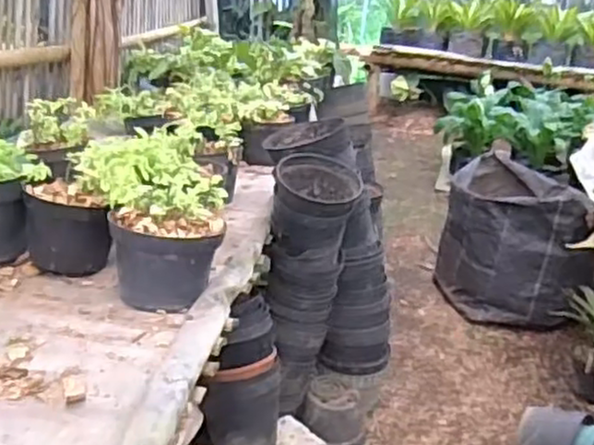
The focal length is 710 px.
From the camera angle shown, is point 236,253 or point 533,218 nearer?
point 236,253

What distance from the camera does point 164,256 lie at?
0.984m

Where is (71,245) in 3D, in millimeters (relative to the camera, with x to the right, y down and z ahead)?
(-364, 37, 1128)

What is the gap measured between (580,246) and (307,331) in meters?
0.896

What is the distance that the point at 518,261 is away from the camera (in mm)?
2080

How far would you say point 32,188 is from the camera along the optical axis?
117.5 centimetres

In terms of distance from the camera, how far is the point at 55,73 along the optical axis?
276.5 centimetres

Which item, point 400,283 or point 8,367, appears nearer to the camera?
point 8,367

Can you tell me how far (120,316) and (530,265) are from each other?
140.2 centimetres

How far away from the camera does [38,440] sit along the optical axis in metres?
0.710

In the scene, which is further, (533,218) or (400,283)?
(400,283)

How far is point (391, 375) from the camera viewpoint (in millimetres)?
1841

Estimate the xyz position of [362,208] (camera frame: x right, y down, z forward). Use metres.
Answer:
(0.138, -0.031, 1.532)

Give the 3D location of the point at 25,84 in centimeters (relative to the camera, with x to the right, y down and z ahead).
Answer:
(-102.6, -52.2, 259.3)

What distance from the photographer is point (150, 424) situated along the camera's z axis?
0.710 meters

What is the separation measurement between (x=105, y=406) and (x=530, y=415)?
1.027 m

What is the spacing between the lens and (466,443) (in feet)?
5.258

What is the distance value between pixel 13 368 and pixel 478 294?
60.28 inches

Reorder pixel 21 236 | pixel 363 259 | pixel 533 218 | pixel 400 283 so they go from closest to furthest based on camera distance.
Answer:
pixel 21 236 → pixel 363 259 → pixel 533 218 → pixel 400 283

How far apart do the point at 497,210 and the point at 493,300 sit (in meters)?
0.267

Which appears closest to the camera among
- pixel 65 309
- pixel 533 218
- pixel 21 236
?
pixel 65 309

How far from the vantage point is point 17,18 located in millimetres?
2590

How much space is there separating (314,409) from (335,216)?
43.7 centimetres
